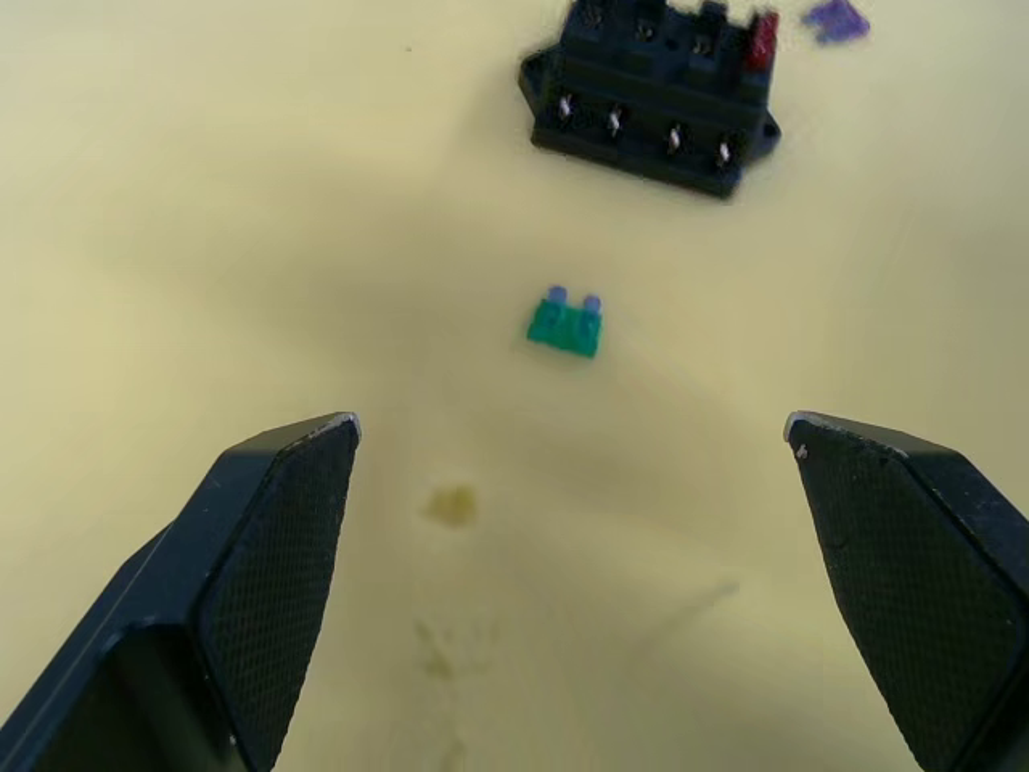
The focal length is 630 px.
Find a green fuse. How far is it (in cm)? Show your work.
Pixel: (566, 328)
Edge pixels: (535, 311), (600, 329)
Size in the image = √((600 − 535)² + (329 − 311)²) = 67 px
Real size ≈ 1.7 cm
Distance = focal length × real size / size in the image = 630 × 1.7 / 67 = 16.0 cm
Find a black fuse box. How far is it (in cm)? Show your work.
Pixel: (651, 89)
Edge pixels: (524, 93), (766, 101)
Size in the image = √((766 − 524)² + (101 − 93)²) = 242 px
Real size ≈ 7.1 cm
Distance = focal length × real size / size in the image = 630 × 7.1 / 242 = 18.5 cm
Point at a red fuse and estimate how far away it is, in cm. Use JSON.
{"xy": [762, 57], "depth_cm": 16.8}
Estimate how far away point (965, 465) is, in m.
0.072
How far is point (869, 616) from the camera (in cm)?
8.1
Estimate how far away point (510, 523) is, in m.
0.138
